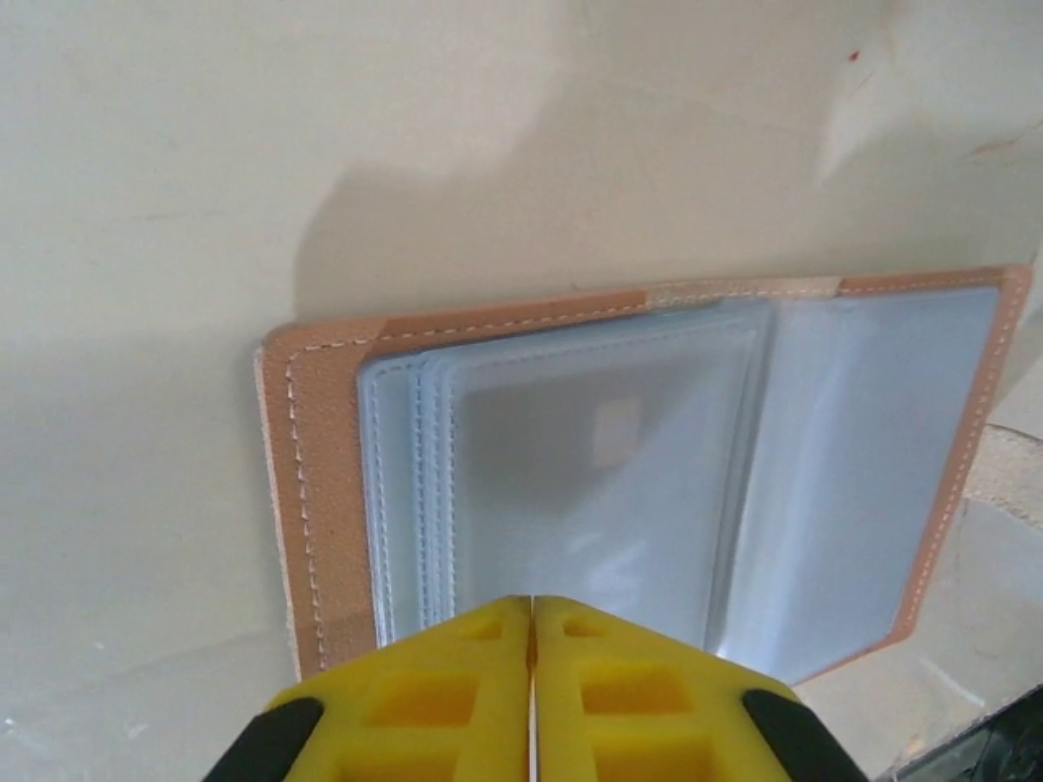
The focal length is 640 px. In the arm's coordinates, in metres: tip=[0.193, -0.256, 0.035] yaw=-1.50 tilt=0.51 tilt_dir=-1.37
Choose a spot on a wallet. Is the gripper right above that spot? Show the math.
Wallet: at (722, 463)
Going straight down, the gripper lands at: (503, 590)
Offset right in the image ≈ 0.043 m
Offset up in the image ≈ 0.012 m
Image right, in the arm's axes = (cos(yaw), sin(yaw)) = (cos(-1.50), sin(-1.50)) = (0.071, -0.997)
Image up, in the arm's axes = (-sin(yaw), cos(yaw)) = (0.997, 0.071)
Move = offset right × image right + offset up × image up = 0.043 × (0.071, -0.997) + 0.012 × (0.997, 0.071) = (0.015, -0.042) m
New position = tip + move = (0.193, -0.256) + (0.015, -0.042) = (0.208, -0.298) m
Distance to move = √(0.015² + (-0.042)²) = 0.045 m
Lined up (within 0.02 m)? 0.045 ≥ 0.02, so no
